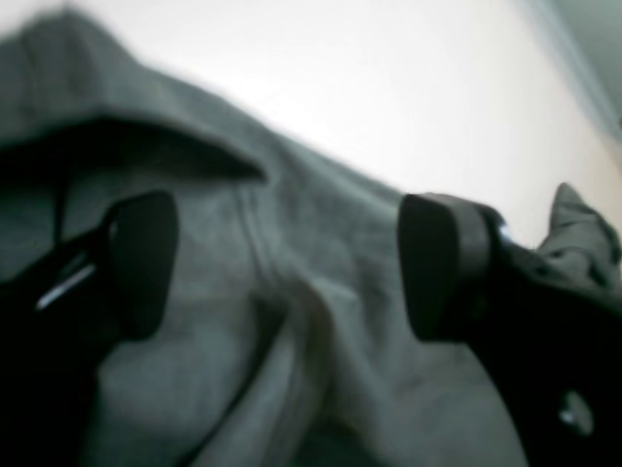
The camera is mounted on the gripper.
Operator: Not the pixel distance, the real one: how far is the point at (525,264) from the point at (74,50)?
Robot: 13.4 centimetres.
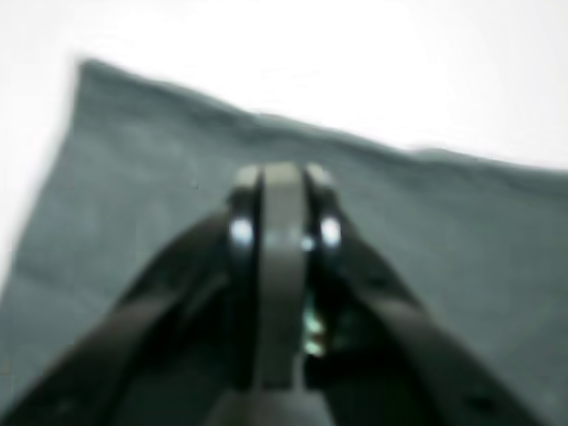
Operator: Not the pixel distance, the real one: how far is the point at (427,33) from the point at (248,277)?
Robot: 17.1 centimetres.
